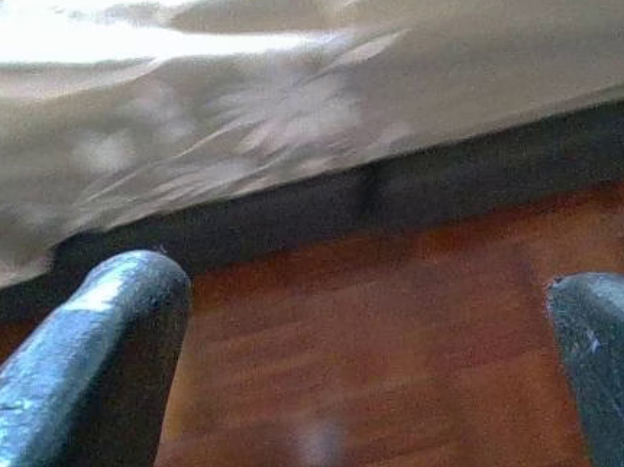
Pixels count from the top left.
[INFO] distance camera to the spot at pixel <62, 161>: 38 centimetres
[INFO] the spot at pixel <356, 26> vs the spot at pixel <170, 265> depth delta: 25 centimetres
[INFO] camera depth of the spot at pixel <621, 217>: 81 centimetres
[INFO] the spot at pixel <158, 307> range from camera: 8 centimetres
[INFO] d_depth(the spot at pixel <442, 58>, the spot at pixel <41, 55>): 5 centimetres
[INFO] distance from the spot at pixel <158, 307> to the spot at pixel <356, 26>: 30 centimetres
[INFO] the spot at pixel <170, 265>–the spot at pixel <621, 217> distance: 85 centimetres
